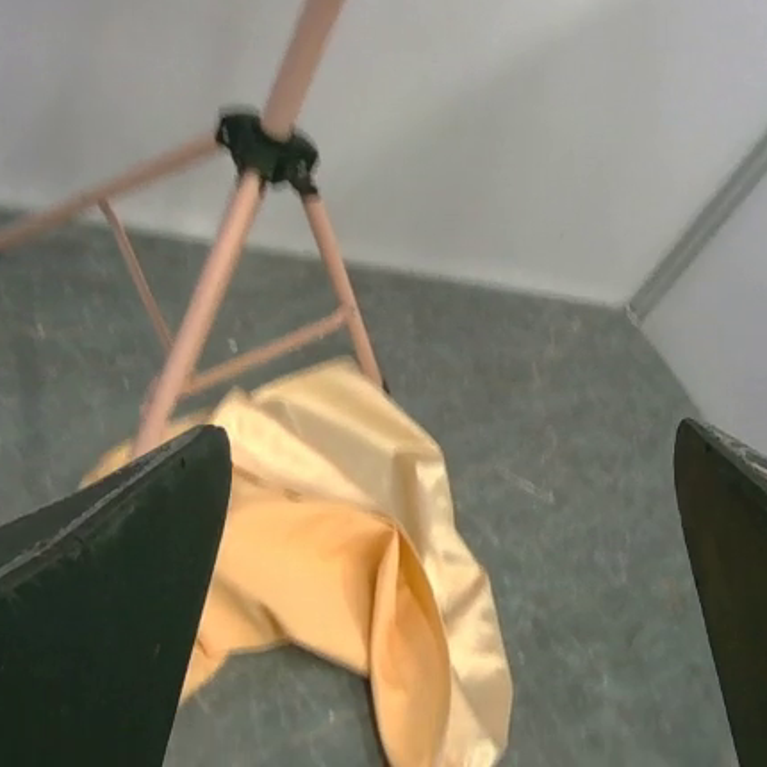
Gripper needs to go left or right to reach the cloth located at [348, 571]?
left
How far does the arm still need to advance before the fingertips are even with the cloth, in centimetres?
14.4
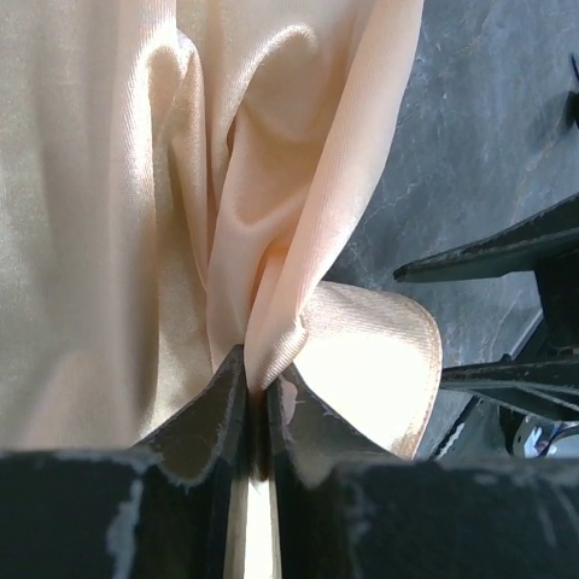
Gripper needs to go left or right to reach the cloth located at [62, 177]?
left
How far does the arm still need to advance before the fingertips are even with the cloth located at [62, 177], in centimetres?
2.7
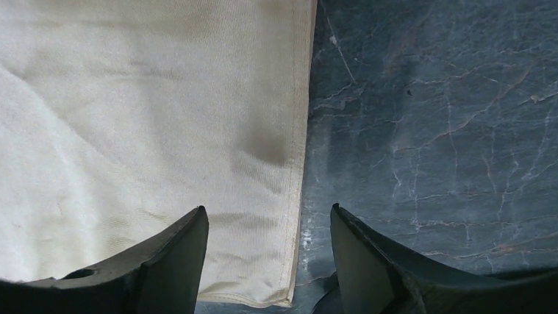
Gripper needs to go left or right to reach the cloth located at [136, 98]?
left
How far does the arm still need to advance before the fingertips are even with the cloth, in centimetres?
4.0
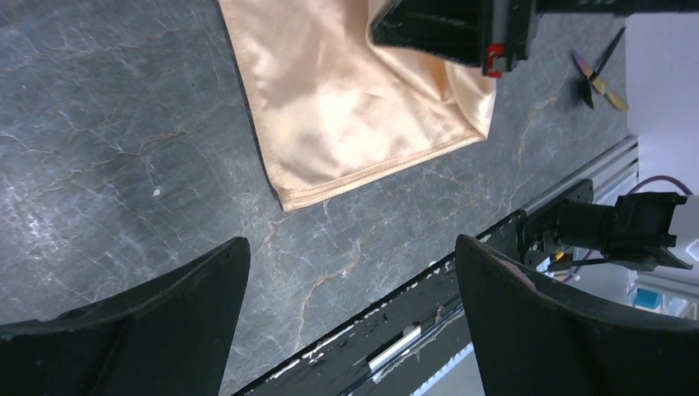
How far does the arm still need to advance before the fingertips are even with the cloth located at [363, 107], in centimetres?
17.2
